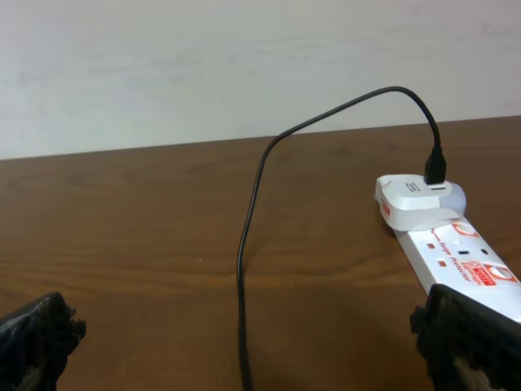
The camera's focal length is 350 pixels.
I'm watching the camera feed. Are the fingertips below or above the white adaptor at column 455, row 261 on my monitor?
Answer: Below
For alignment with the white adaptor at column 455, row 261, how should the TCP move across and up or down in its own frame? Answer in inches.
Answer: Right 7.0 inches; down 3.9 inches
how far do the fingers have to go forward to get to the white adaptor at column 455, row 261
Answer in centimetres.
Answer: 16.9 centimetres
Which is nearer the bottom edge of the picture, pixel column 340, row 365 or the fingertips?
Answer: Pixel column 340, row 365
